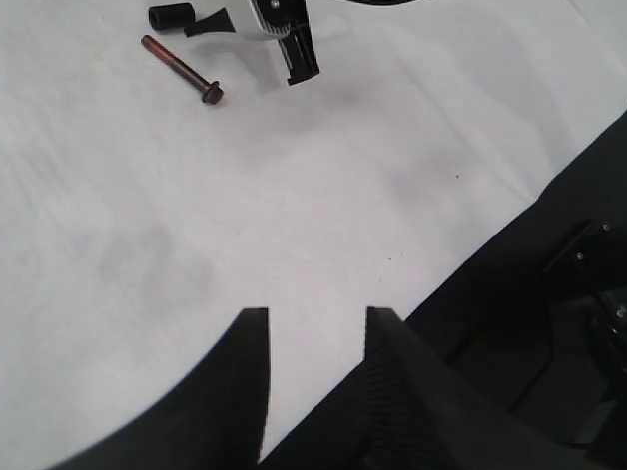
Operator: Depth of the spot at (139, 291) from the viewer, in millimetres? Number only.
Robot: 332
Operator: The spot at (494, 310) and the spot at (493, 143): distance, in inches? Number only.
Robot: 7.6
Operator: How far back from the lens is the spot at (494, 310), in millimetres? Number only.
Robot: 450
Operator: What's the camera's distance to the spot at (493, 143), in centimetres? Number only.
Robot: 53.8
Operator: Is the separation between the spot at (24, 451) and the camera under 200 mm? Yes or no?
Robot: No
